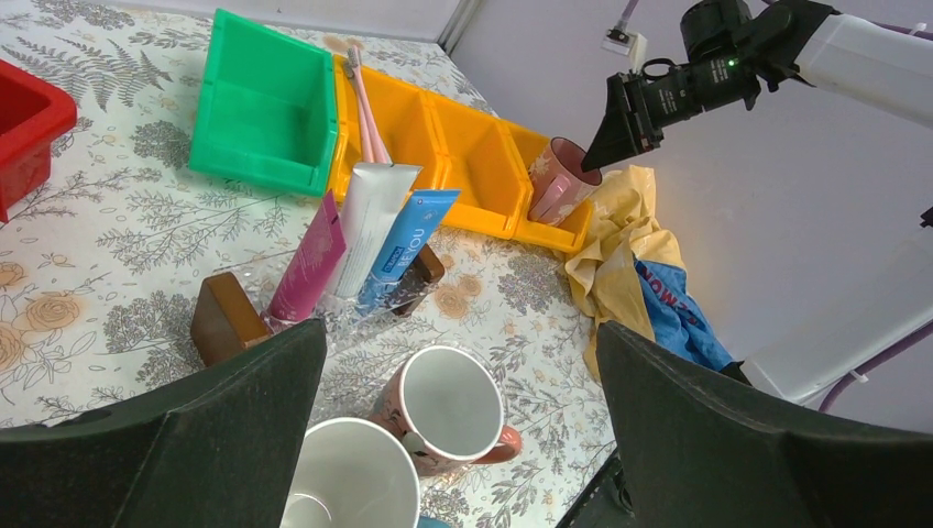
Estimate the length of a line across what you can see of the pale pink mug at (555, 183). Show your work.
Real size ≈ 8.0 cm
Edge pixels: (533, 163), (578, 204)
Apparent size = √((578 - 533)² + (204 - 163)²) = 61 px
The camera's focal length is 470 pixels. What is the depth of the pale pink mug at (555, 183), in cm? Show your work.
Depth = focal length × real size / apparent size = 470 × 8.0 / 61 = 61.6 cm
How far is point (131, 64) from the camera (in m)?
0.477
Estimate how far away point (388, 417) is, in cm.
30.4
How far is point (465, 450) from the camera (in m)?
0.322
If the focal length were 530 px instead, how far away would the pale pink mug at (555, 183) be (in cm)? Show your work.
Depth = focal length × real size / apparent size = 530 × 8.0 / 61 = 69.5 cm
